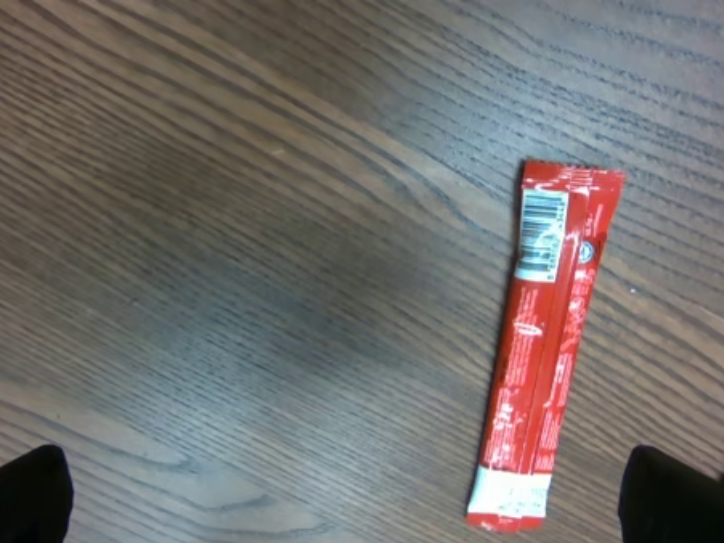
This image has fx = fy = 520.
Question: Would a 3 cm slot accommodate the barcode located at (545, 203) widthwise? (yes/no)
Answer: Yes

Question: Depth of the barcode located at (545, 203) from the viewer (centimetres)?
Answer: ~18.7 cm

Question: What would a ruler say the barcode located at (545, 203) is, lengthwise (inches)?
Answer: ~1.3 in

